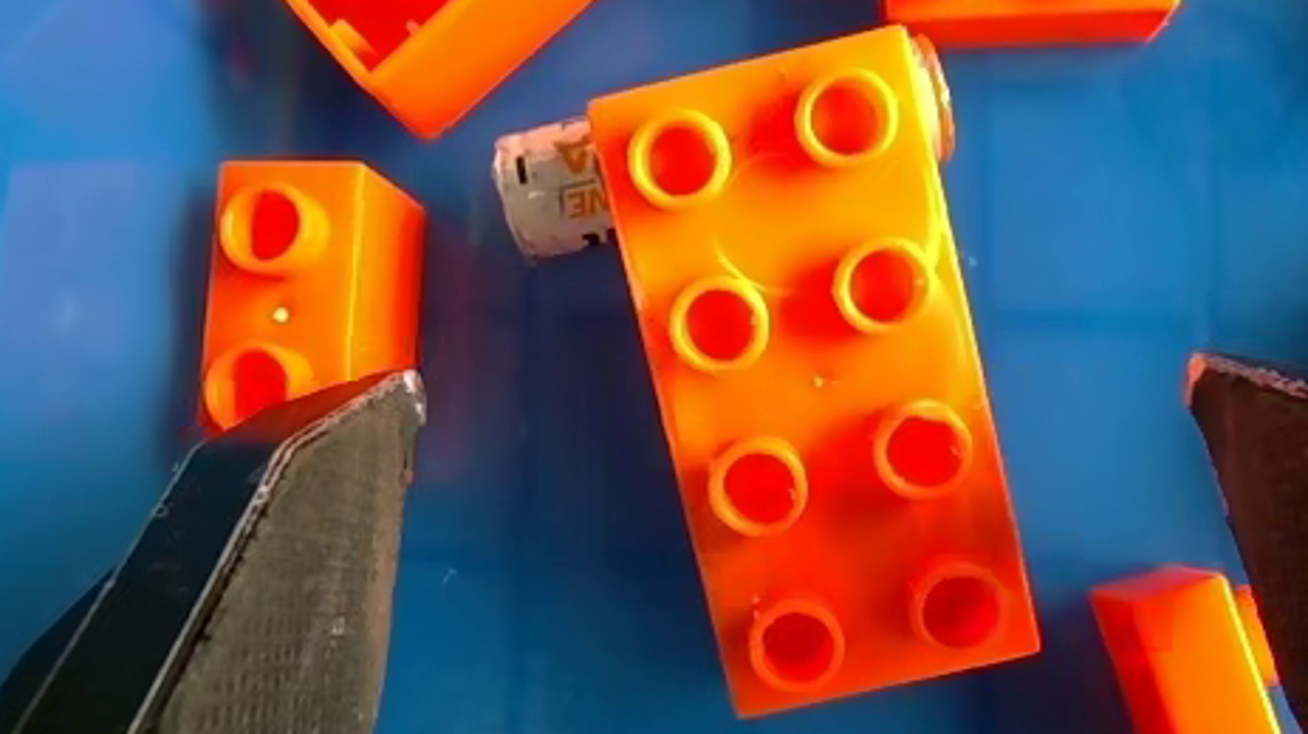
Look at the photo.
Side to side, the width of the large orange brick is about 1.2 inches.
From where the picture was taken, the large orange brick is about 4.0 inches away.
